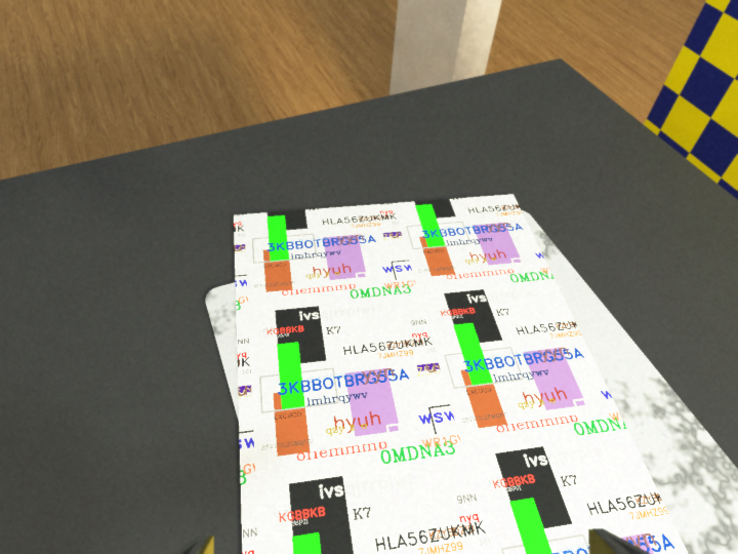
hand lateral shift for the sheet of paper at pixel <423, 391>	0.029 metres right
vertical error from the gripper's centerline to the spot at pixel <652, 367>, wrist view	0.008 metres up
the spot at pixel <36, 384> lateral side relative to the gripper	left
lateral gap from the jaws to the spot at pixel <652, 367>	0.168 metres right
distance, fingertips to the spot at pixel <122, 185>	0.373 metres
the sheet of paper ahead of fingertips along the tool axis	0.196 metres
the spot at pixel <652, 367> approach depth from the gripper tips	0.212 metres
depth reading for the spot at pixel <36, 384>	0.312 metres
